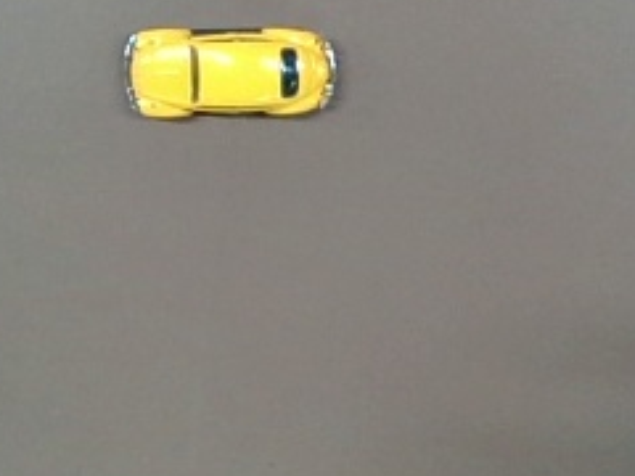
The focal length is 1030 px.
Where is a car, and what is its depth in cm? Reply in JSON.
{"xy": [250, 67], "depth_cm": 52.9}
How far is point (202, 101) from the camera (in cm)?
53.6
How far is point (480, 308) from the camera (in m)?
0.577
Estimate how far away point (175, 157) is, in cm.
57.0
